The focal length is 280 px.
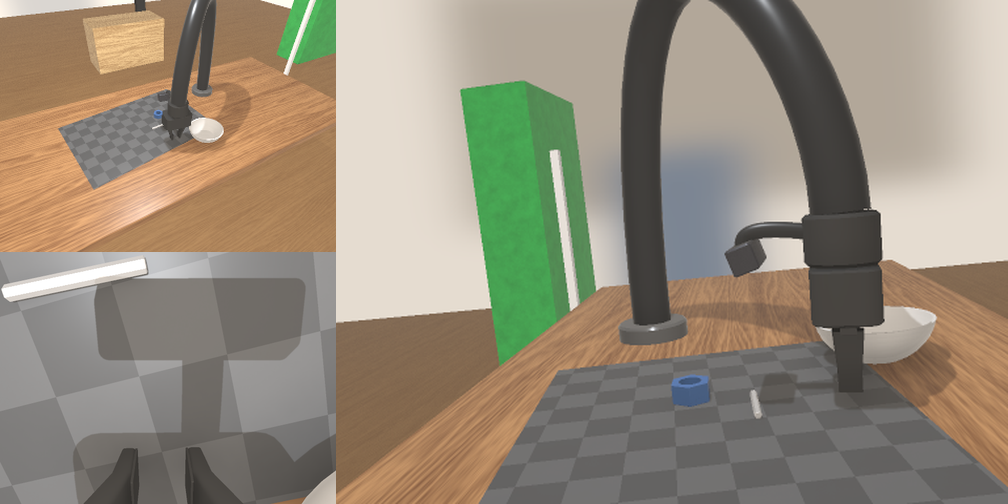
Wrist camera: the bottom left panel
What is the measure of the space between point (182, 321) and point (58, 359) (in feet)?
0.17

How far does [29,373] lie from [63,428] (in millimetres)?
27

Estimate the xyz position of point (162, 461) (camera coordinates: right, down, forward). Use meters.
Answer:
(-0.003, 0.038, 0.126)

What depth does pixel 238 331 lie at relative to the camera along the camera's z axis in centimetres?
10.9

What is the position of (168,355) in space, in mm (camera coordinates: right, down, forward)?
(0, -9, 111)

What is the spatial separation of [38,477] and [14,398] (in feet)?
0.13

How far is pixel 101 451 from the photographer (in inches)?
4.88

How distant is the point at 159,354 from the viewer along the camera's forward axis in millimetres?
111

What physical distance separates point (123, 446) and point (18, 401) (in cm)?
4.9

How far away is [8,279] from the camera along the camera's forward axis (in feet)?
0.34

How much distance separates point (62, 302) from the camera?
0.344 feet

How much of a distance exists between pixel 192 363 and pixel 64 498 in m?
0.09

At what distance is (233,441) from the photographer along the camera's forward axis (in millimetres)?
123

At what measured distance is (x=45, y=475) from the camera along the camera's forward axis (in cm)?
12.8

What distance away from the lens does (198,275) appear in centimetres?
10.3

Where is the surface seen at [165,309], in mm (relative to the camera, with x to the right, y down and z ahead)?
(-1, -26, 106)

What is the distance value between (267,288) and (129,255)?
0.05 meters

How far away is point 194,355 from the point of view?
11.1cm
